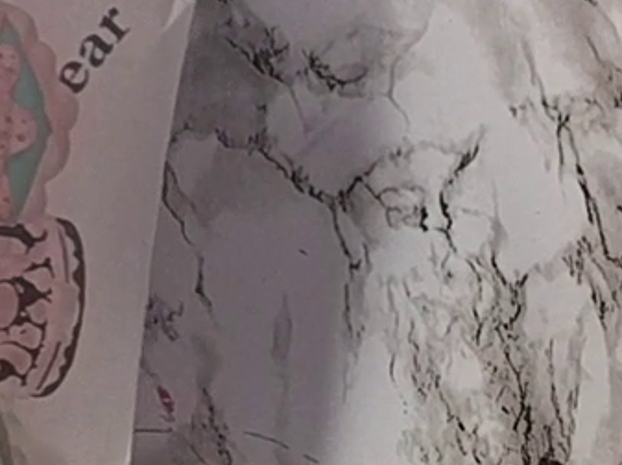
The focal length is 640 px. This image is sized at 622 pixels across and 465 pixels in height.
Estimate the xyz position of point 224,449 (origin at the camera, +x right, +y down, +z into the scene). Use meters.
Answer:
(-0.028, 0.069, 0.193)

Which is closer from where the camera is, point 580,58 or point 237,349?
point 580,58

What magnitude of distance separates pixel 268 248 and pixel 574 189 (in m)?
0.092

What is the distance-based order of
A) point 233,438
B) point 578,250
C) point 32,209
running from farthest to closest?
point 233,438 > point 578,250 > point 32,209

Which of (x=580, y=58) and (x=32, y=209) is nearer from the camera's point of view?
(x=32, y=209)

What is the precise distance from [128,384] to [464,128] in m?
0.116

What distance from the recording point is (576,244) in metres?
0.169

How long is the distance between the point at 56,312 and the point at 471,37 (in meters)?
0.138

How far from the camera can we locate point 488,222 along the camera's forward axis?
176 millimetres

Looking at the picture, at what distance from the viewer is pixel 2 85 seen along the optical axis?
0.339 feet

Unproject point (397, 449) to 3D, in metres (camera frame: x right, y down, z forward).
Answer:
(0.025, 0.064, 0.179)

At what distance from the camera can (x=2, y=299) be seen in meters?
0.108

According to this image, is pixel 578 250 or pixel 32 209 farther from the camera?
pixel 578 250

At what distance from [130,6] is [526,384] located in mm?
141

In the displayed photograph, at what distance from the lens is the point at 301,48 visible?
195 millimetres

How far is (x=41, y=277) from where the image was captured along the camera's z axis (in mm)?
112

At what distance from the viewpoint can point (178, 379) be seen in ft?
0.653

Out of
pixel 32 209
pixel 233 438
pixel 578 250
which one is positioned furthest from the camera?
pixel 233 438

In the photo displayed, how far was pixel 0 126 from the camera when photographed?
104 mm

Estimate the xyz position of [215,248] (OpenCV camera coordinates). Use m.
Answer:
(-0.030, 0.005, 0.198)

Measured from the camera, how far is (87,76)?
0.373 ft

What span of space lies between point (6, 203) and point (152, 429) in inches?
4.60

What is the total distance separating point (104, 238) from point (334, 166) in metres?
0.087
